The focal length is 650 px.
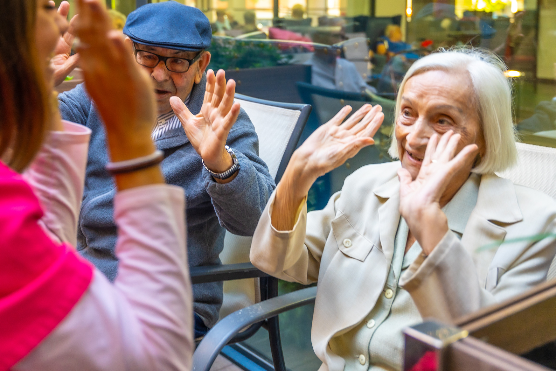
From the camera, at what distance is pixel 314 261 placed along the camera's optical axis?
68.0 inches

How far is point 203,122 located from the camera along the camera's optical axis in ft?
6.48

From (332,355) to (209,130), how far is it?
698 millimetres

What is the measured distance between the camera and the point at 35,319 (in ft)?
2.30

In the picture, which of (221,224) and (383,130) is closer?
(221,224)

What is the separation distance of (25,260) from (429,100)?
1136mm

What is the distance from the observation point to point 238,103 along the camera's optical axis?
184 cm

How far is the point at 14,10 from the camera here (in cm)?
77

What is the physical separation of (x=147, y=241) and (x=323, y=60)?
87.6 inches

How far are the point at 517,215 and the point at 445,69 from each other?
40cm

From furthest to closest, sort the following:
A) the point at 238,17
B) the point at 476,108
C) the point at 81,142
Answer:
the point at 238,17
the point at 476,108
the point at 81,142

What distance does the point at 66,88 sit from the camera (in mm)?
3292

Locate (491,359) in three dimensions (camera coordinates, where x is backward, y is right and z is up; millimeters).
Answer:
(-651, 207, -169)

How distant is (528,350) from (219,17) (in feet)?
9.51

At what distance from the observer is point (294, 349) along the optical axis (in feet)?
9.84

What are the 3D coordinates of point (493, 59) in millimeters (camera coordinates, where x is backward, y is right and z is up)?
(-1755, 566, 333)

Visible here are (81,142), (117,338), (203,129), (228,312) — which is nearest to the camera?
(117,338)

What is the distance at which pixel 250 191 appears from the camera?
6.30 ft

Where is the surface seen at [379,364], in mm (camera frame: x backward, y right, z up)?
(-1496, 227, -403)

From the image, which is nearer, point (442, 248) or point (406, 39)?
point (442, 248)

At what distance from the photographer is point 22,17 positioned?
0.78 meters

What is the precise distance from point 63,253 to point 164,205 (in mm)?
133
